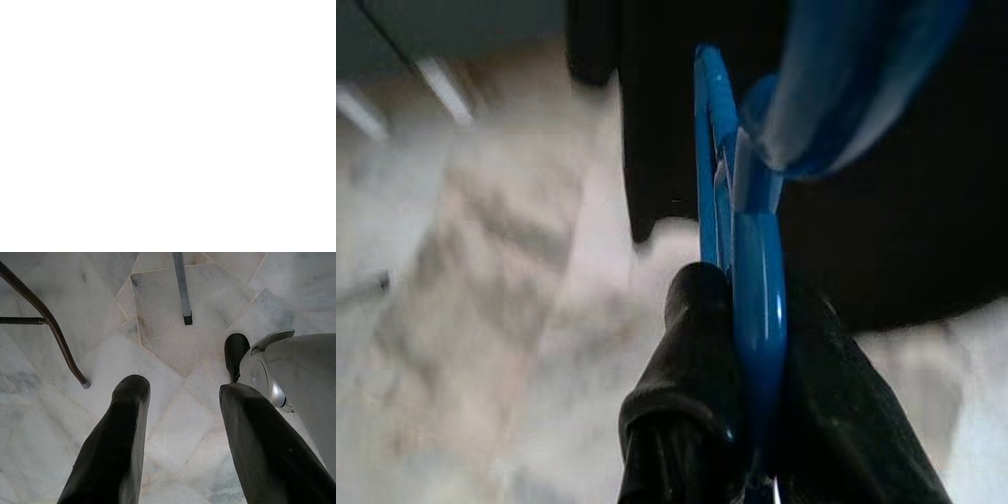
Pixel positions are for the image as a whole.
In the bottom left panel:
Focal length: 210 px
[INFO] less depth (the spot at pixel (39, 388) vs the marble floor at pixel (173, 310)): the marble floor at pixel (173, 310)
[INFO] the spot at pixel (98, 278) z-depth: 25 inches
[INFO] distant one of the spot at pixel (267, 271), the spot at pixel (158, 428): the spot at pixel (158, 428)
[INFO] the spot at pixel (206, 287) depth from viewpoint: 23 inches
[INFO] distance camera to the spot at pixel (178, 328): 25 inches
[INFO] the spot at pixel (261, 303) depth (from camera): 23 inches
